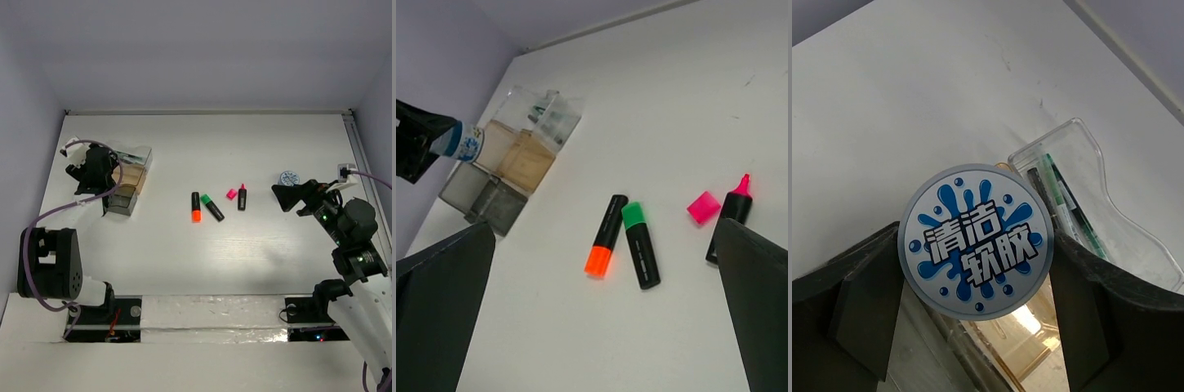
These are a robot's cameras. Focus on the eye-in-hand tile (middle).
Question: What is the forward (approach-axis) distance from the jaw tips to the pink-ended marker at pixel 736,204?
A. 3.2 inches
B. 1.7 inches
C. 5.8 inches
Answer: C. 5.8 inches

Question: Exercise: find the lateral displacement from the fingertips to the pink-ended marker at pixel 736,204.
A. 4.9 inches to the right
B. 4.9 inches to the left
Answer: A. 4.9 inches to the right

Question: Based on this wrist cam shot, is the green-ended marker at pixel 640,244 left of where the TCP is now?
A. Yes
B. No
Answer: B. No

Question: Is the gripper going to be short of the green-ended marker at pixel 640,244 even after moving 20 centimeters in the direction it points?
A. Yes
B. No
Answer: B. No

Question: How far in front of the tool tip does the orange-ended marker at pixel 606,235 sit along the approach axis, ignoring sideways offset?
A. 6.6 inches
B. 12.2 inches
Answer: A. 6.6 inches

